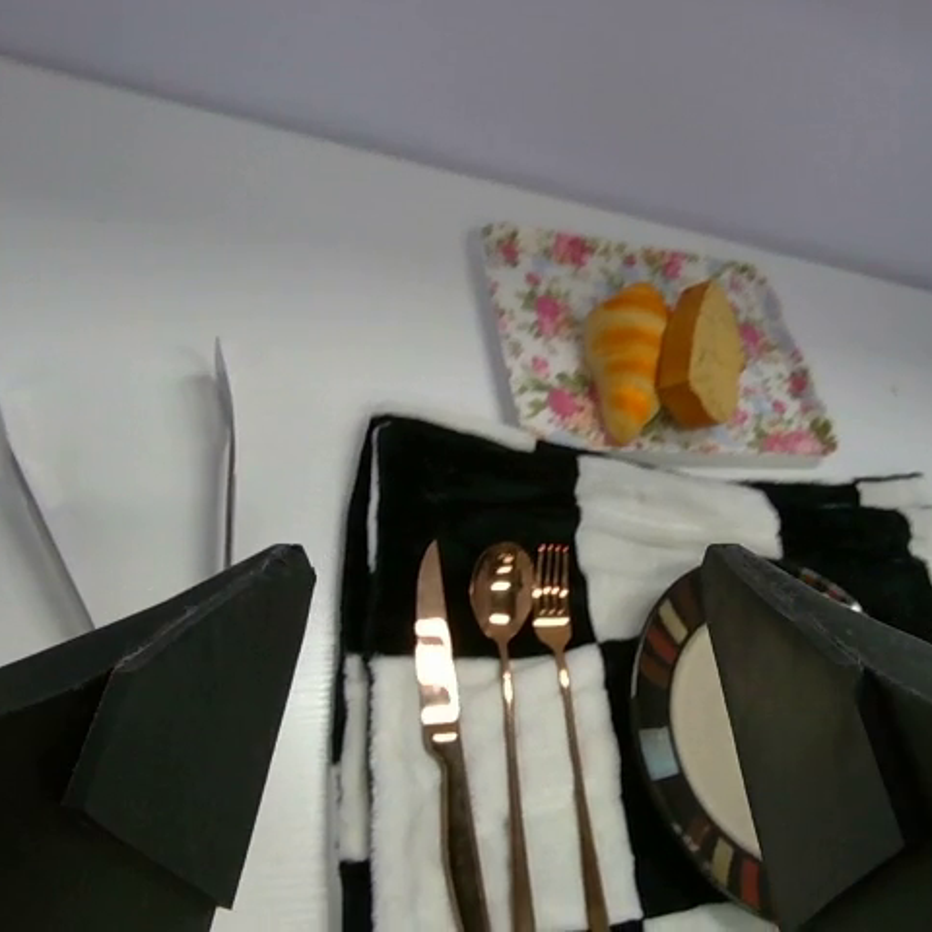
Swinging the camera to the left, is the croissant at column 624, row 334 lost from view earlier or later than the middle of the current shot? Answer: earlier
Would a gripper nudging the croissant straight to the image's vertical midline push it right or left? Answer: left
